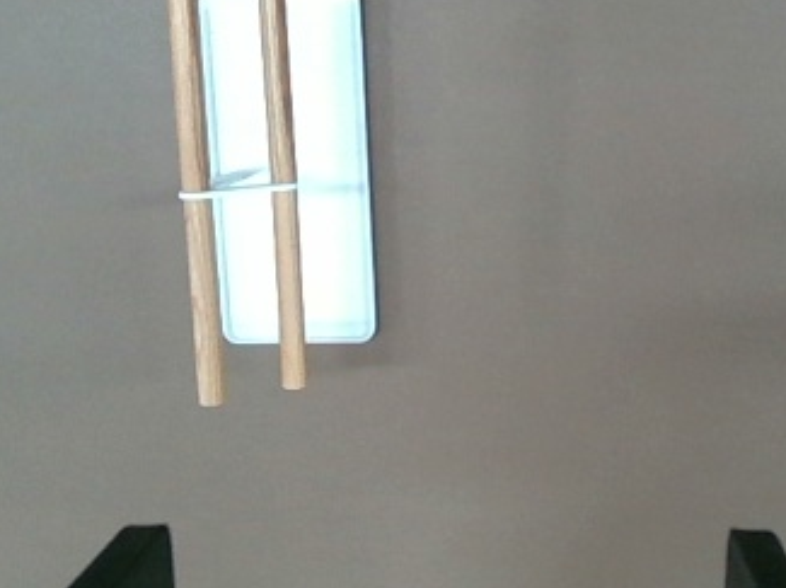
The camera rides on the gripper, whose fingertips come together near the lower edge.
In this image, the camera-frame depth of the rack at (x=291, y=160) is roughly 55.9 cm.
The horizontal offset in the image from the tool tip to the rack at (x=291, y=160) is 12.0 cm to the left.
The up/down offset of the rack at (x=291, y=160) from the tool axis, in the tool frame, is 6.9 cm up.
